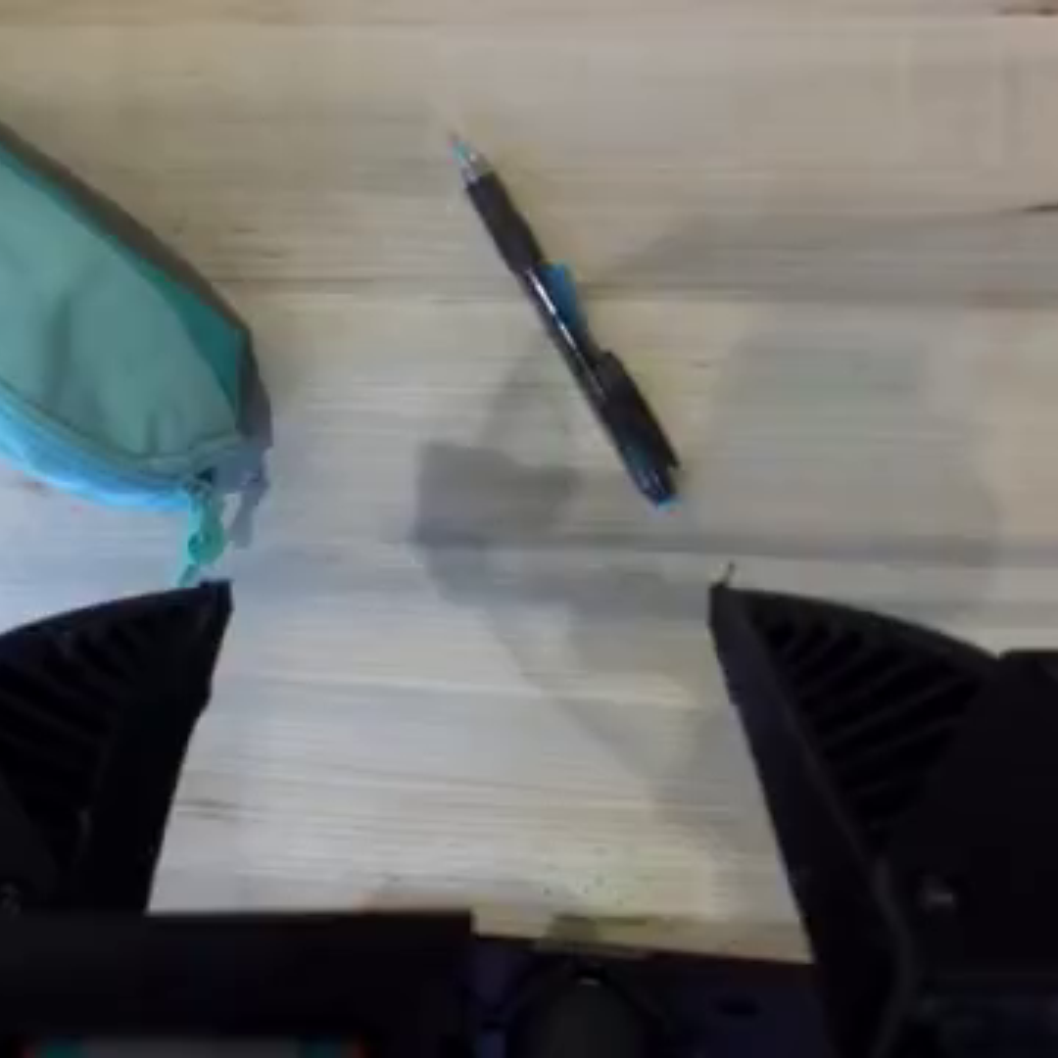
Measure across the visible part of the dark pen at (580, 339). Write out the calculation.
Actual size ≈ 14.2 cm
Endpoints: (465, 142), (672, 497)
Size in pixels = √((672 − 465)² + (497 − 142)²) = 411 px
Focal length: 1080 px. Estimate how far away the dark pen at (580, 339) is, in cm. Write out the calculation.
Depth = focal length × actual size ÷ size in pixels = 1080 × 14.2 ÷ 411 = 37.3 cm
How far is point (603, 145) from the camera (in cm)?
36.7
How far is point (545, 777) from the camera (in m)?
0.408
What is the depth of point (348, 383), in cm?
39.1
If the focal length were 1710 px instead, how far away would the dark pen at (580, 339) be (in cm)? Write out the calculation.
Depth = focal length × actual size ÷ size in pixels = 1710 × 14.2 ÷ 411 = 59.1 cm
